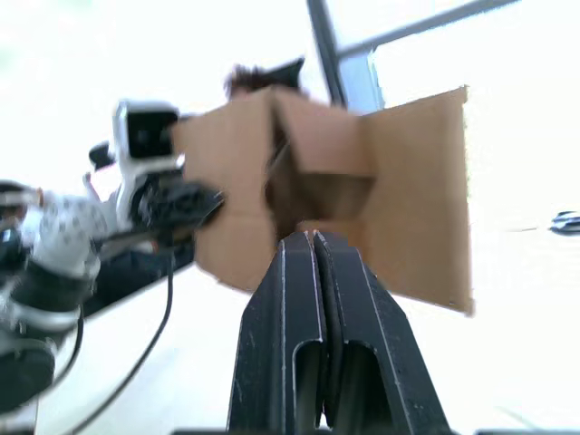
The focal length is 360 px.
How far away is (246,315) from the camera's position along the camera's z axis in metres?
0.066

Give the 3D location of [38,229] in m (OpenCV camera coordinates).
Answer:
(-0.214, 0.012, 0.296)

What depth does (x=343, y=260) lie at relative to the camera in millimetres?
76

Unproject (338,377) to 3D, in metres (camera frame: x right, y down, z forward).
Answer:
(0.008, 0.029, 0.062)

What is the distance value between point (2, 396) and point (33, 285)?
0.089m

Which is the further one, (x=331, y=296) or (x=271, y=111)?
(x=271, y=111)

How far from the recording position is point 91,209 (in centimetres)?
28.2

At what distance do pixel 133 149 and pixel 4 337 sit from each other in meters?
0.193

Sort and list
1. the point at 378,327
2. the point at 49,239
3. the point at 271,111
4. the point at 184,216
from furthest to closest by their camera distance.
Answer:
the point at 49,239
the point at 184,216
the point at 271,111
the point at 378,327

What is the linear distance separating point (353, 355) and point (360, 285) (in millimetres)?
14

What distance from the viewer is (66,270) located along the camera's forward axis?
0.294 meters

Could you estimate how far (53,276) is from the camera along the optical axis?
0.292 meters

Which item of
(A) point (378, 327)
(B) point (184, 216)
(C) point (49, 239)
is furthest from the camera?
(C) point (49, 239)

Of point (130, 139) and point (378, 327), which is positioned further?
point (130, 139)

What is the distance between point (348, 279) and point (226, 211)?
0.134 metres

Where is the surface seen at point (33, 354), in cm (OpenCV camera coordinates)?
(-21.4, 11.5, 28.9)

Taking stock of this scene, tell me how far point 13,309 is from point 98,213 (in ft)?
0.365

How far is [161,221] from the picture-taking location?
0.771ft

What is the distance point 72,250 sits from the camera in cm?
28.8

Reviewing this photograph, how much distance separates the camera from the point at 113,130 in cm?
24.7

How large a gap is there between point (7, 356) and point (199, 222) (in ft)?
0.687

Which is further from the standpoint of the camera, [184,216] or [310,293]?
[184,216]

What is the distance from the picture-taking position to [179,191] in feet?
0.738
